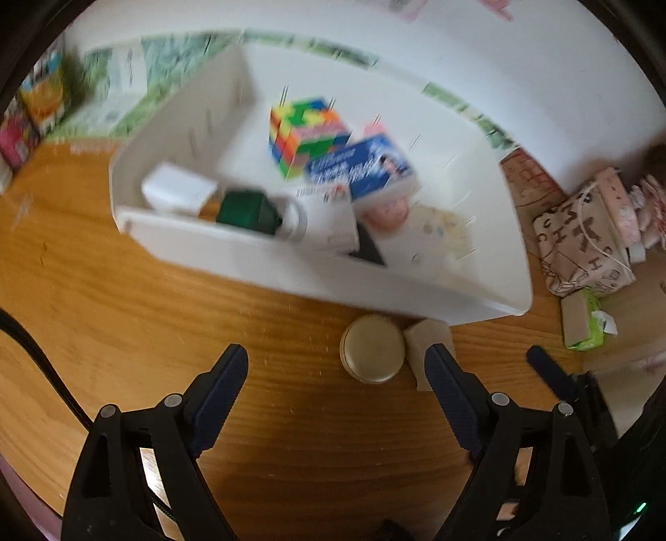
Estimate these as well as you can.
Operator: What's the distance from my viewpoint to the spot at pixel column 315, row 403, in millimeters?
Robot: The spot at pixel column 315, row 403 sits about 175 millimeters away.
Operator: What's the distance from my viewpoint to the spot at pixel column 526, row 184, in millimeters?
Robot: The spot at pixel column 526, row 184 sits about 310 millimeters away.
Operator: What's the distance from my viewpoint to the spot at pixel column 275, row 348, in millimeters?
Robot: The spot at pixel column 275, row 348 sits about 180 millimeters away.
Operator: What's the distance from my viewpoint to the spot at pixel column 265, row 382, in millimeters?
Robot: The spot at pixel column 265, row 382 sits about 169 millimeters away.
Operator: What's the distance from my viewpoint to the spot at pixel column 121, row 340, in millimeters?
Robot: The spot at pixel column 121, row 340 sits about 142 millimeters away.
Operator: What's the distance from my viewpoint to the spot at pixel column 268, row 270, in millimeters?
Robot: The spot at pixel column 268, row 270 sits about 152 millimeters away.
